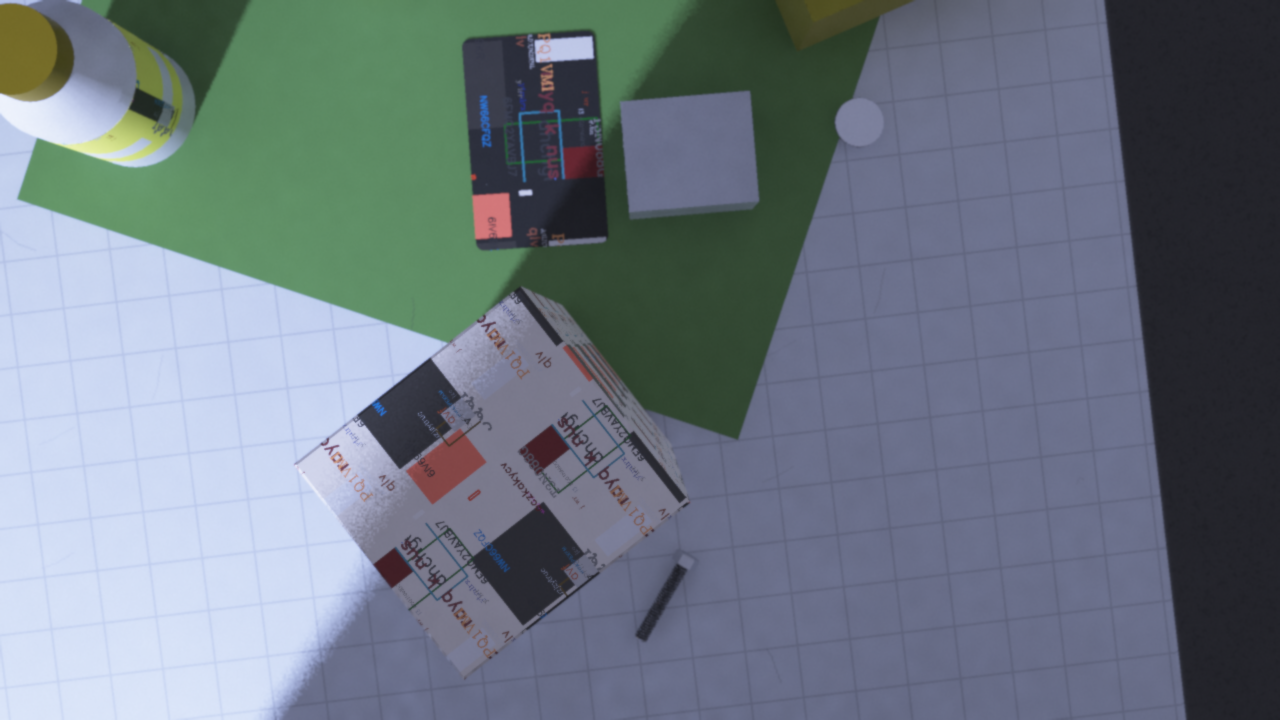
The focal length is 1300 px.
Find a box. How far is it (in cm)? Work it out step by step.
Position in the image: (498, 477)
Edge pixels: (415, 369), (584, 584)
Span in pixels = sqrt((584 - 415)^2 + (584 - 369)^2) = 273 px
Physical span ≈ 7.1 cm
Distance from the camera = focal length * physical span / span in pixels = 1300 * 7.1 / 273 = 33.8 cm
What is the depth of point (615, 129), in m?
0.528
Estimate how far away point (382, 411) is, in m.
0.338
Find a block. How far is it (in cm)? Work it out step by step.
Position in the image: (689, 155)
Edge pixels: (625, 160), (754, 149)
Span in pixels = sqrt((754 - 625)^2 + (160 - 149)^2) = 129 px
Physical span ≈ 4.9 cm
Distance from the camera = focal length * physical span / span in pixels = 1300 * 4.9 / 129 = 49.4 cm
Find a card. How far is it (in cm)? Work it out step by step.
Position in the image: (535, 140)
Edge pixels: (527, 35), (542, 246)
Span in pixels = sqrt((542 - 527)^2 + (246 - 35)^2) = 212 px
Physical span ≈ 8.6 cm
Distance from the camera = focal length * physical span / span in pixels = 1300 * 8.6 / 212 = 52.7 cm
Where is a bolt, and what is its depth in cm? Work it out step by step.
Position in the image: (666, 592)
Edge pixels: (638, 639), (689, 554)
Span in pixels = sqrt((689 - 638)^2 + (639 - 554)^2) = 99 px
Physical span ≈ 4.0 cm
Distance from the camera = focal length * physical span / span in pixels = 1300 * 4.0 / 99 = 52.5 cm
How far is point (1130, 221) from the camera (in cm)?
113.7
